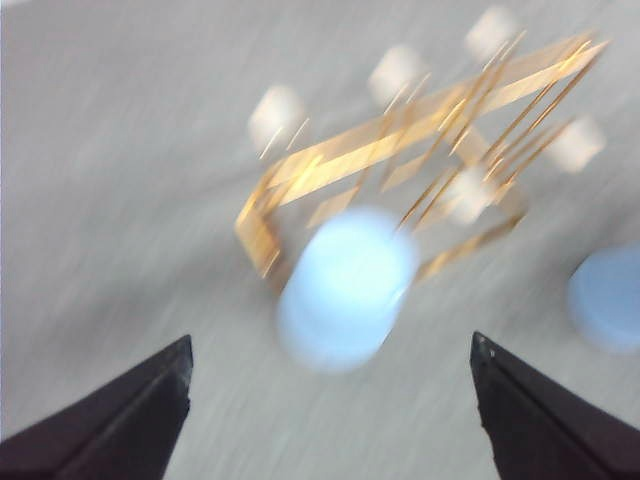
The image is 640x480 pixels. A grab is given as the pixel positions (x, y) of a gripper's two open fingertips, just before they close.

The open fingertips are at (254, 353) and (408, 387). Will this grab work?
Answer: No

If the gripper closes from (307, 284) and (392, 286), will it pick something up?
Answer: No

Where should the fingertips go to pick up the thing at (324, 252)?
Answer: [[284, 255], [412, 318]]

